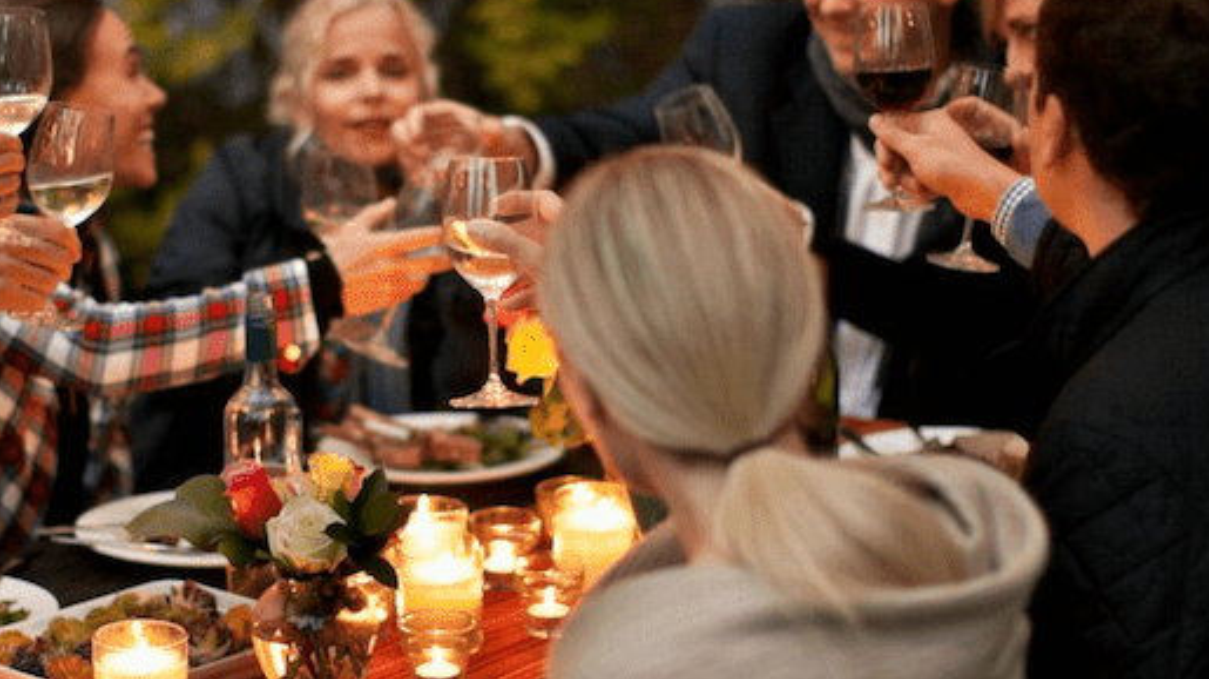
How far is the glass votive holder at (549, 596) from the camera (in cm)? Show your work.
Opposite edges: (543, 553), (543, 639)
True size ≈ 11.7 cm
Size in pixels = 639 - 553 = 86 px
Focal length ≈ 2110 px
Distance from the camera = focal length * true size / size in pixels = 2110 * 11.7 / 86 = 287.1 cm
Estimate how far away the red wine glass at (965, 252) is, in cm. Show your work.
Opposite edges: (974, 64), (954, 270)
True size ≈ 32.3 cm
Size in pixels = sqrt((974 - 954)^2 + (270 - 64)^2) = 207 px
Distance from the camera = focal length * true size / size in pixels = 2110 * 32.3 / 207 = 329.2 cm
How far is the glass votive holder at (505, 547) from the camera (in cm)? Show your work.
Opposite edges: (506, 505), (506, 589)
True size ≈ 12.0 cm
Size in pixels = 589 - 505 = 84 px
Distance from the camera = focal length * true size / size in pixels = 2110 * 12.0 / 84 = 301.4 cm
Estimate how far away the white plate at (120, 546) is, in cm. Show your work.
Opposite edges: (75, 523), (227, 564)
True size ≈ 23.9 cm
Size in pixels = sqrt((227 - 75)^2 + (564 - 523)^2) = 157 px
Distance from the camera = focal length * true size / size in pixels = 2110 * 23.9 / 157 = 321.2 cm
